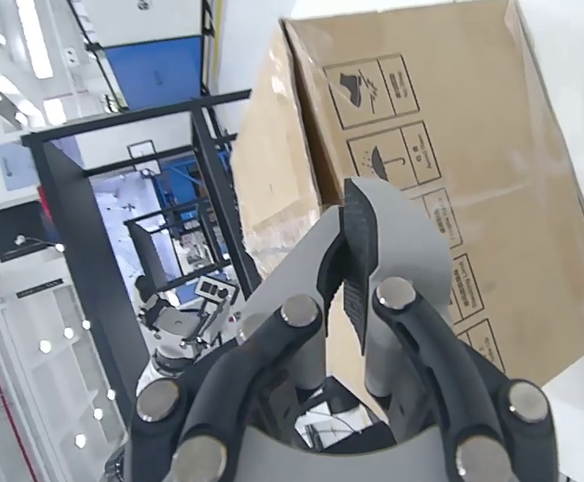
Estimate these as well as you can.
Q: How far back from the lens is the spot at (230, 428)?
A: about 0.067 meters
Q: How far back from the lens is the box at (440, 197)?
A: about 0.196 meters
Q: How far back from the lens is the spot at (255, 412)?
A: about 0.075 meters
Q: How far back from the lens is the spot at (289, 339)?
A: about 0.083 meters
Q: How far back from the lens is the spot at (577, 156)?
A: about 0.220 meters
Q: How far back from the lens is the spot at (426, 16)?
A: about 0.195 meters
